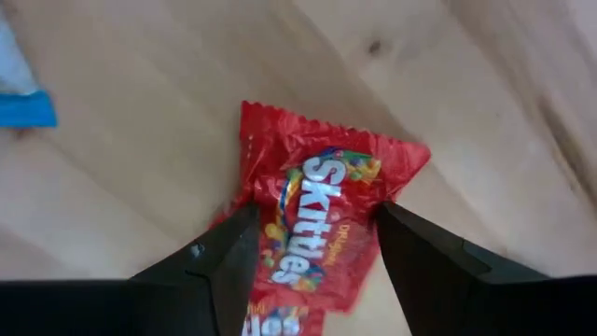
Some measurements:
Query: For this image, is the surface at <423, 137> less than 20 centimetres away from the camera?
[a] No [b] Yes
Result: b
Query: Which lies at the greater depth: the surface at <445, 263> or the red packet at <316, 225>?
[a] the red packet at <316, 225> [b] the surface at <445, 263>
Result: a
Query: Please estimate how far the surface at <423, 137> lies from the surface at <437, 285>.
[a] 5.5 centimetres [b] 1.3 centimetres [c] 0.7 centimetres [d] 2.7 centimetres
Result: a
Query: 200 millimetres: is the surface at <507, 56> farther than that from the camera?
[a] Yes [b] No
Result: b
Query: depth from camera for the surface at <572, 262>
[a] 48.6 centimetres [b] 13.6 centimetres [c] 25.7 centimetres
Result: b
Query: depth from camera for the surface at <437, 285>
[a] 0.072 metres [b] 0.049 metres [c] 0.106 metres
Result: a
